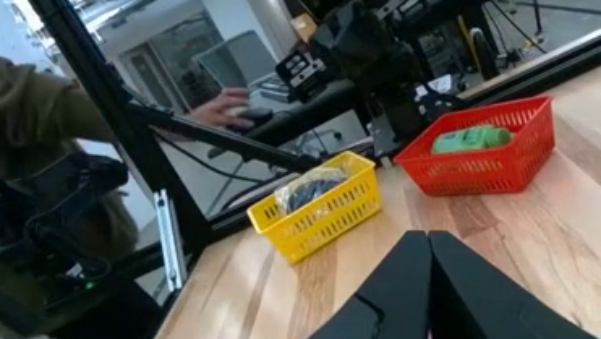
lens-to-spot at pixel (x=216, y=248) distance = 80.5 centimetres.
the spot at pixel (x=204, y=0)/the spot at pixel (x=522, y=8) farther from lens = The spot at pixel (x=204, y=0).
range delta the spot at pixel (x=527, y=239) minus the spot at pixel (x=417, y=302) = 35.3 centimetres.
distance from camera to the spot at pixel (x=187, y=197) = 79.9 centimetres.
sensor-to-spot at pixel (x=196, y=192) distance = 83.0 centimetres.
